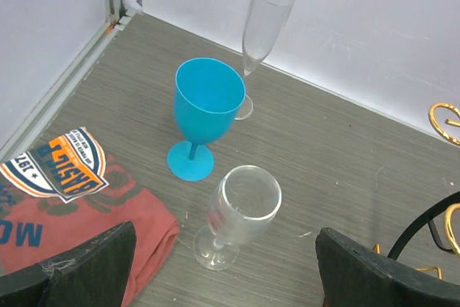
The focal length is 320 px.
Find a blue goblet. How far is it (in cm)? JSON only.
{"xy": [210, 89], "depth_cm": 40.7}
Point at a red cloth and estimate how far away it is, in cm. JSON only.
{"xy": [82, 194], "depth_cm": 40.1}
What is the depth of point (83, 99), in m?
0.506
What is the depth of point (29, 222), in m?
0.360
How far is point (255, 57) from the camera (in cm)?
46.5
